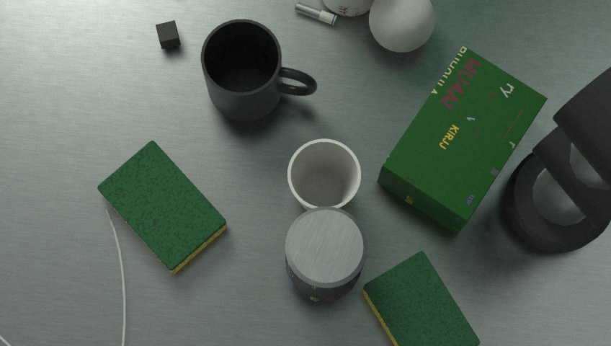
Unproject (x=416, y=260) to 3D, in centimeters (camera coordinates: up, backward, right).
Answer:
(-8.4, -106.0, 10.7)

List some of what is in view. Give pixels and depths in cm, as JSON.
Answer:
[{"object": "sponge", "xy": [163, 206], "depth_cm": 107.8}, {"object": "mug", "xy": [246, 69], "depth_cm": 113.5}]

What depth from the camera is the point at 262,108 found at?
1101 mm

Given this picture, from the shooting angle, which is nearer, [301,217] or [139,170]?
[301,217]

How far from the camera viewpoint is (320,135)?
112.4 cm

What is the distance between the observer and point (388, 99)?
1133 millimetres

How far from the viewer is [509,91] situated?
1.064 m

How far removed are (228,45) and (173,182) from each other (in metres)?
0.150

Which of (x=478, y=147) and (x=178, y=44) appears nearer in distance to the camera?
(x=478, y=147)

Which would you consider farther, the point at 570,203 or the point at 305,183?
the point at 305,183

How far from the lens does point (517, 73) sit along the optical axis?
114.1 centimetres

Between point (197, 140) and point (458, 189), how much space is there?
10.64 inches

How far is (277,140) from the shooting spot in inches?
44.18

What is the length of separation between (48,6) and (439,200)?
1.498 ft

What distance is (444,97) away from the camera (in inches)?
41.80

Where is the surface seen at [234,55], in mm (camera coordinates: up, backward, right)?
(121, -1139, -73)

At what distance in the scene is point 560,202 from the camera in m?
1.002

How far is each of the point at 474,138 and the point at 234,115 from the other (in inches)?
9.47
